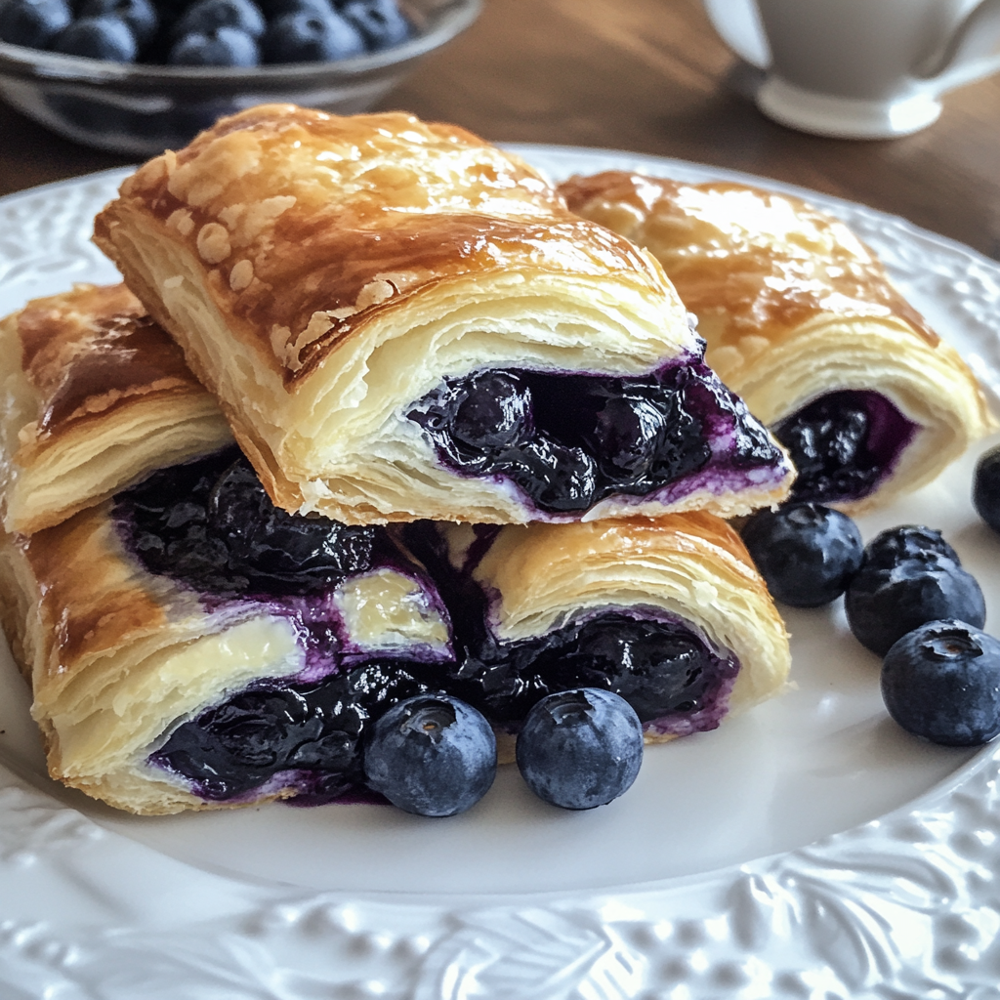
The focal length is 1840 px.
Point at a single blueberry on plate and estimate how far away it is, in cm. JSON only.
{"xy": [909, 588], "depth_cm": 24.7}
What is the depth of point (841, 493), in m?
0.277
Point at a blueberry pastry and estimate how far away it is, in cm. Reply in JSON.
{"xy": [430, 330], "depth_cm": 21.2}
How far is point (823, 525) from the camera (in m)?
0.258
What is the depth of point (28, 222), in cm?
31.2
